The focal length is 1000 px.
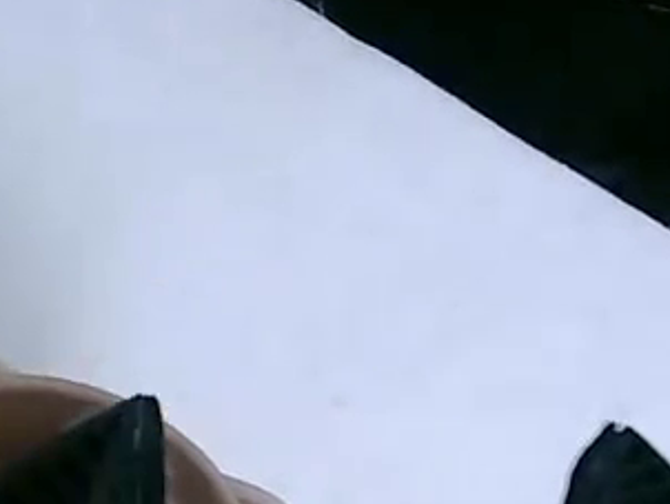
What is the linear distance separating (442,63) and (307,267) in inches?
15.87

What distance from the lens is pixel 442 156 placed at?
39.5 centimetres

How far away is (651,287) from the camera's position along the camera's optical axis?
39.1 cm

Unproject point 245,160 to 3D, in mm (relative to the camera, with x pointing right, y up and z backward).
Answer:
(-33, 34, -373)

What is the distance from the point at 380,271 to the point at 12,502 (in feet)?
0.871

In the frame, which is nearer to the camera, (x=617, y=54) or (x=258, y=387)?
(x=258, y=387)

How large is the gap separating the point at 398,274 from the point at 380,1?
38.3 cm

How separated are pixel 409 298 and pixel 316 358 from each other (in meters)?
0.043

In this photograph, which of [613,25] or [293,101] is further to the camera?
[613,25]

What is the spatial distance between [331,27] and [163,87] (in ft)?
0.251

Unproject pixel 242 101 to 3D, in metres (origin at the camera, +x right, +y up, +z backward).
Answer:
(-0.035, 0.058, -0.385)

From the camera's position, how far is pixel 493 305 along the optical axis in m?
0.371

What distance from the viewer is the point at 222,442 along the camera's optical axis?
0.323 m

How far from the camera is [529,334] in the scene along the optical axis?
36.9 cm

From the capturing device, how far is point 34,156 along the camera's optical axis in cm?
35.4

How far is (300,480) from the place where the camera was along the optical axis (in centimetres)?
32.4

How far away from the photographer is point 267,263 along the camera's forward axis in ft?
1.168

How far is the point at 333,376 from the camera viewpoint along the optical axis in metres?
0.343

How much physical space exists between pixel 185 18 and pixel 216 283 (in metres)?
0.117

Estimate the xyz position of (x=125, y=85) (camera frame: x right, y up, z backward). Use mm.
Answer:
(-80, 64, -376)
